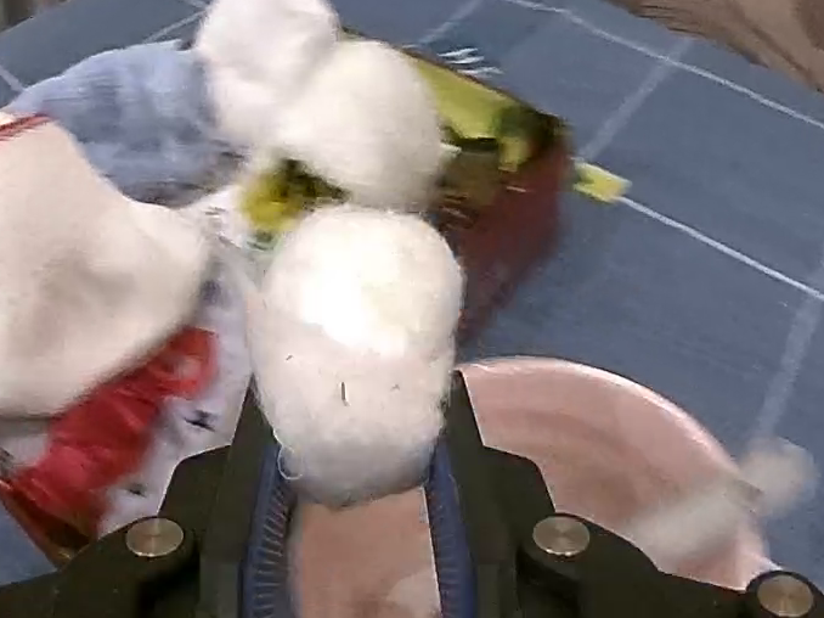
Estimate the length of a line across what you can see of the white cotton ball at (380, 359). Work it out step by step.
Actual size ~ 2.9 cm
Edges: (249, 343), (452, 369)
Apparent size = sqrt((452 - 249)**2 + (369 - 343)**2) = 205 px
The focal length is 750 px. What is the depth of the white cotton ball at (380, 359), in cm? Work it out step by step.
Depth = focal length * actual size / apparent size = 750 * 2.9 / 205 = 10.6 cm
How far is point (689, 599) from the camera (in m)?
0.066
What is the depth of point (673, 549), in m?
0.143
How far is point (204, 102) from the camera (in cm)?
29.0
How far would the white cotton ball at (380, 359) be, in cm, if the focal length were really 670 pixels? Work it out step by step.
Depth = focal length * actual size / apparent size = 670 * 2.9 / 205 = 9.5 cm
